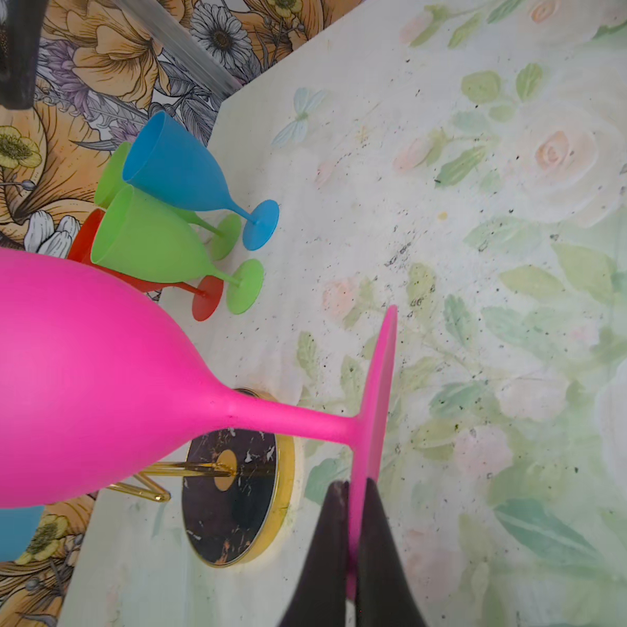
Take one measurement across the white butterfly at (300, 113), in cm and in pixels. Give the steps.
True span ~ 8.5 cm
Endpoints: (285, 144), (311, 92)
Span in the image = sqrt((311 - 285)**2 + (144 - 92)**2) = 58 px
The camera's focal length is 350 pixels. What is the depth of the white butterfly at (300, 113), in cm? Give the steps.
Distance = focal length * true span / span in the image = 350 * 8.5 / 58 = 51.3 cm
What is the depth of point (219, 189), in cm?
42.5
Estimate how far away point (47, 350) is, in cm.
8.6
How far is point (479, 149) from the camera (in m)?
0.323
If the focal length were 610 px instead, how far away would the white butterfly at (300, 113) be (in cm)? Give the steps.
Distance = focal length * true span / span in the image = 610 * 8.5 / 58 = 89.4 cm
